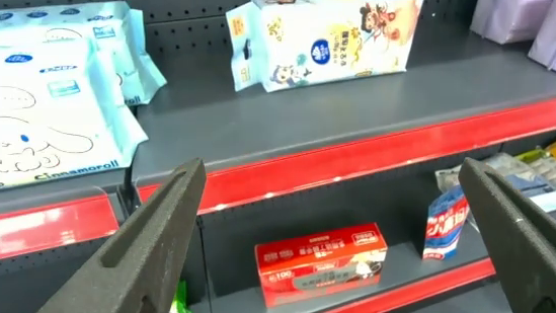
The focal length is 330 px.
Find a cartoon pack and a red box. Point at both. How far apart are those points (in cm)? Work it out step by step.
Cartoon pack: pixel (311, 40), depth: about 41.0 cm
Red box: pixel (322, 263), depth: about 60.1 cm
Offset in the image plane: about 32.3 cm
Depth offset = 60.1 - 41.0 = 19.1 cm
Total distance = sqrt(offset in the image plane^2 + depth offset^2) = sqrt(32.3^2 + 19.1^2) = 37.5 cm
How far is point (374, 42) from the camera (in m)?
0.44
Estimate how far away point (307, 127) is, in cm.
38.3
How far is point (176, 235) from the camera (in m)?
0.10
